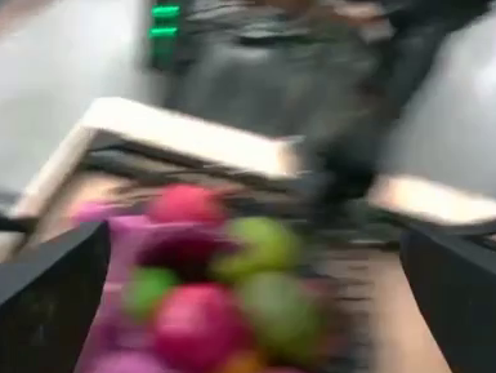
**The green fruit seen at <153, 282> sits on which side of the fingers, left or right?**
Left

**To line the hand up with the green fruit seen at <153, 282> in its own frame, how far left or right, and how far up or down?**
8.0 centimeters left, 17.9 centimeters down

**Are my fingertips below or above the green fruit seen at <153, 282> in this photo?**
Above

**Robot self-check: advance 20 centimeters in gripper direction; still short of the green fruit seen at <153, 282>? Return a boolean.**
True

